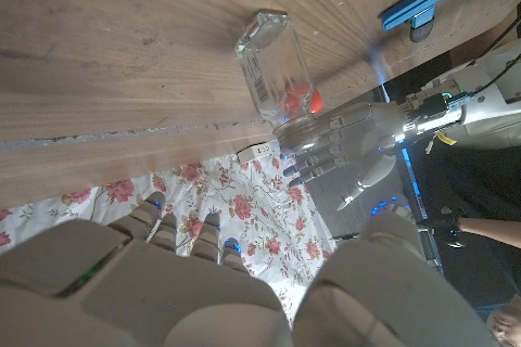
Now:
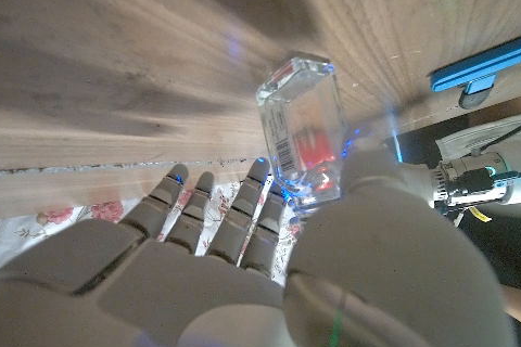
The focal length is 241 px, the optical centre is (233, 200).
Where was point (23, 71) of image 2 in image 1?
[80, 44]
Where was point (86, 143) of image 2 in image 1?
[110, 108]
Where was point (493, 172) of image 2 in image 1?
[449, 97]
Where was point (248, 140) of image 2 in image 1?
[236, 99]
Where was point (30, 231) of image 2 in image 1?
[59, 211]
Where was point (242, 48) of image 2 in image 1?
[219, 10]
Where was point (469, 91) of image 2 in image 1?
[415, 25]
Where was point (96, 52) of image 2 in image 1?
[124, 25]
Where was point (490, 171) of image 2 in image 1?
[445, 96]
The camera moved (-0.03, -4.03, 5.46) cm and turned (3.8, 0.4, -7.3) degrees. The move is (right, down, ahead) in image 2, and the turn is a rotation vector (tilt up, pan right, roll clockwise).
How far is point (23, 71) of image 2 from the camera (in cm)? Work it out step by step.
In image 1: (80, 44)
Lens distortion: small, but non-square pixels can throw off triangulation
Estimated depth ≈ 9.0 cm
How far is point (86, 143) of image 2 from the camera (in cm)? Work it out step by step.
In image 1: (110, 108)
Lens distortion: small, but non-square pixels can throw off triangulation
Estimated depth ≈ 17.2 cm
